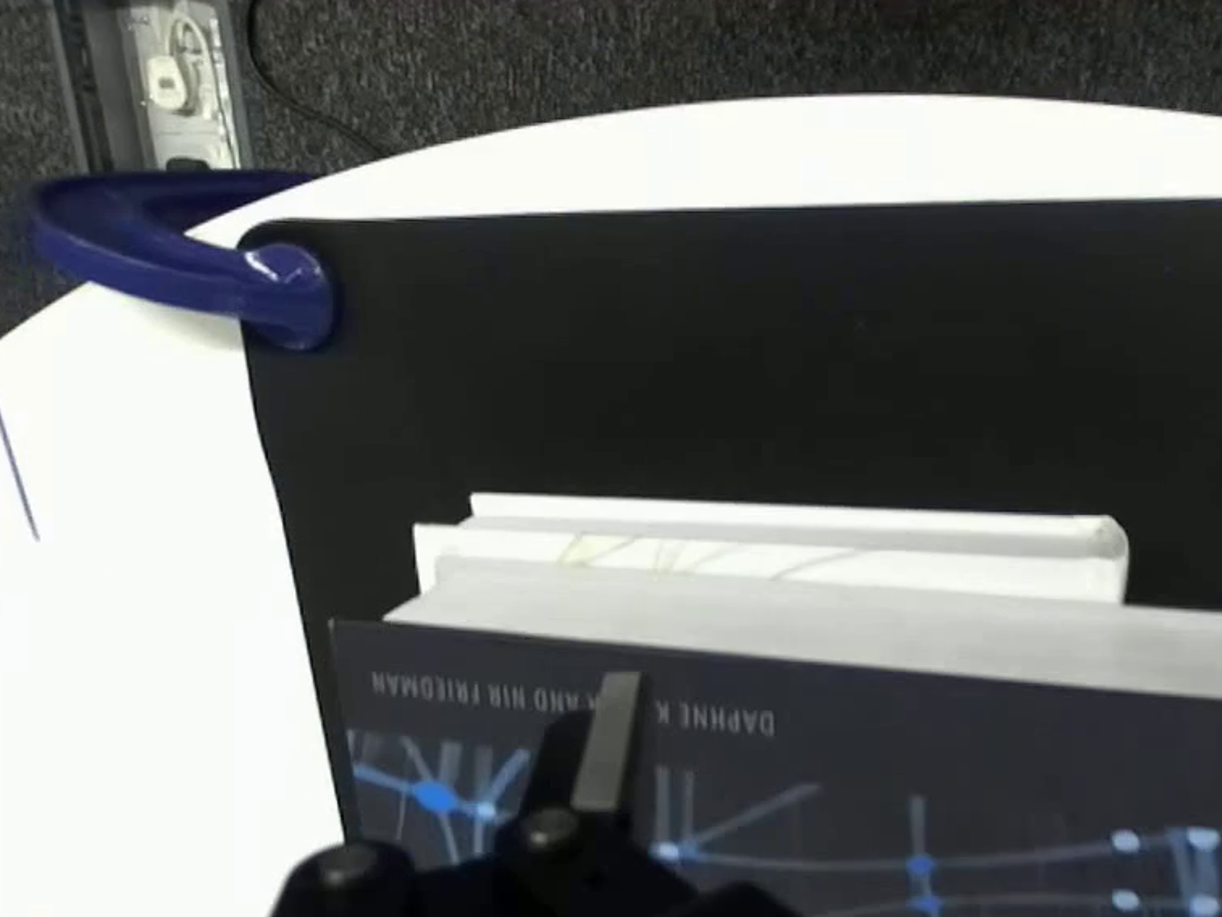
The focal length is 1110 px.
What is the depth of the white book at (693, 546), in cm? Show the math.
Real size: about 19.8 cm
Endpoints: (415, 541), (1128, 554)
Size in the image = sqrt((1128 - 415)^2 + (554 - 541)^2) = 713 px
Distance = focal length * real size / size in the image = 1110 * 19.8 / 713 = 30.8 cm
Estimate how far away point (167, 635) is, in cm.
38.7
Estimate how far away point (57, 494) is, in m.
0.378
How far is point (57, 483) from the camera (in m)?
0.376
